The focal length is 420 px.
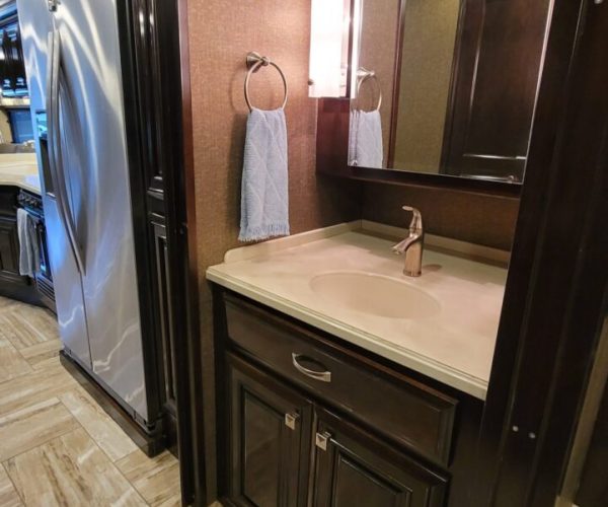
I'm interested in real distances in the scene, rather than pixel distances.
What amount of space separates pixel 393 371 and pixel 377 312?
450 mm

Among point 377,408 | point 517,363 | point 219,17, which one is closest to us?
point 517,363

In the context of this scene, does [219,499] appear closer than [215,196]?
No

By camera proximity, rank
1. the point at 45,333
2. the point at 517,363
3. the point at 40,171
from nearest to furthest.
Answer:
the point at 517,363, the point at 40,171, the point at 45,333

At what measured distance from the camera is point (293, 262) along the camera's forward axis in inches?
51.5

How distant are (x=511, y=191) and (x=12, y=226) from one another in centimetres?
302

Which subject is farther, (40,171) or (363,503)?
(40,171)

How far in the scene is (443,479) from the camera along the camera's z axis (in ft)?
2.66

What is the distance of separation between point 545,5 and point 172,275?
1199mm

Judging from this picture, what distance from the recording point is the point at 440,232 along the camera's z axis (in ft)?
4.91

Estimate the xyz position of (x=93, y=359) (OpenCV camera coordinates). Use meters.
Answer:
(-0.95, 0.48, 1.92)

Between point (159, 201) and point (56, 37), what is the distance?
0.74 m

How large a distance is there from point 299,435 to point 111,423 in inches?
46.1

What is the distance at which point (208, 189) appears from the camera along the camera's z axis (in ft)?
3.89

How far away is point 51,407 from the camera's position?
1.97 meters

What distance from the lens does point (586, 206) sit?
17.7 inches

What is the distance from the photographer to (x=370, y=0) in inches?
52.5

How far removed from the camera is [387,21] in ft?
4.41

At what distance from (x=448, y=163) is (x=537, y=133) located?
0.80 meters

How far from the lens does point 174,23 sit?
103cm

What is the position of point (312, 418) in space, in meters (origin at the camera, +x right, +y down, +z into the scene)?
(0.02, 0.41, 1.05)

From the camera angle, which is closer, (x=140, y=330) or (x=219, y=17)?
(x=219, y=17)

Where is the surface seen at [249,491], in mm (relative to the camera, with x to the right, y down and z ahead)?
(-172, 752, 1342)
